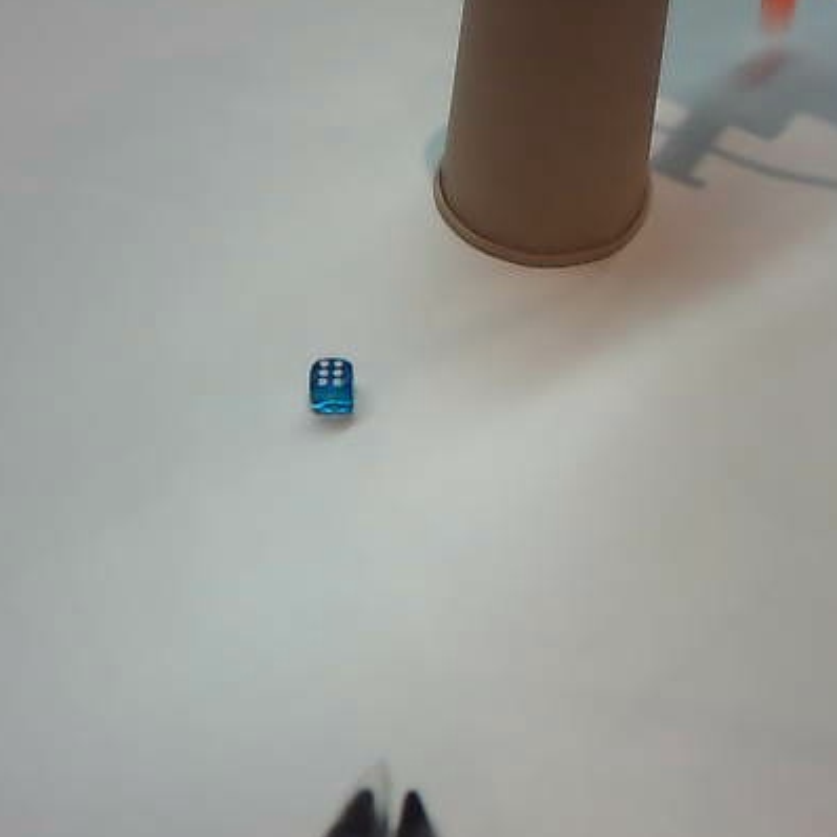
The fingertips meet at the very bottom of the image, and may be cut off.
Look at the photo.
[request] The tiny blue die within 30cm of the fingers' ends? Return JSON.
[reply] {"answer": true}
